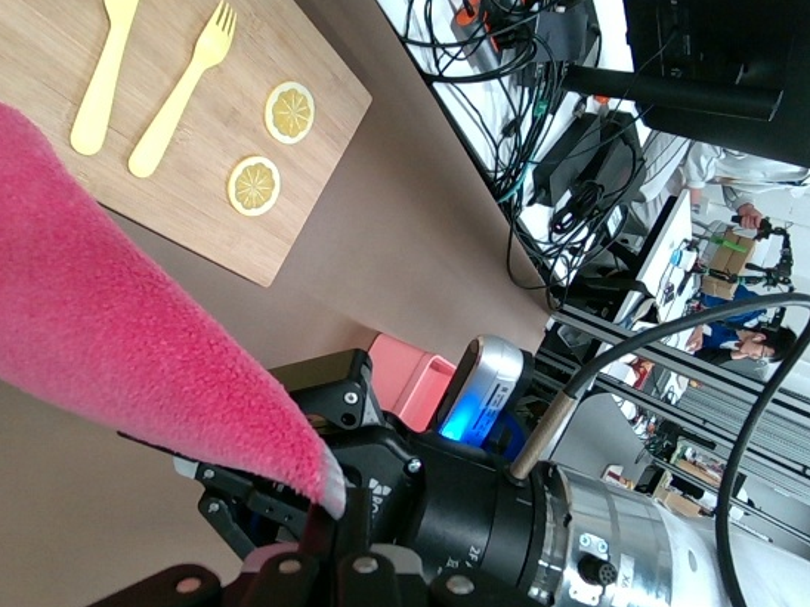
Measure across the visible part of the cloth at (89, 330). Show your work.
Physical span ~ 5.0 cm
Edge pixels: (26, 391), (158, 266)
Span in the image = sqrt((158 - 26)**2 + (391 - 266)**2) = 182 px
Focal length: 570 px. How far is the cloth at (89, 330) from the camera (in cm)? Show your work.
Depth = focal length * physical span / span in the image = 570 * 5.0 / 182 = 15.7 cm
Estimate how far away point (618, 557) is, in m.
0.235
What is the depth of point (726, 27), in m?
0.725
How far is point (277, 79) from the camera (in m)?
0.533
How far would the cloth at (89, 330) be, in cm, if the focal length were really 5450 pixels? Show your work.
Depth = focal length * physical span / span in the image = 5450 * 5.0 / 182 = 149.7 cm
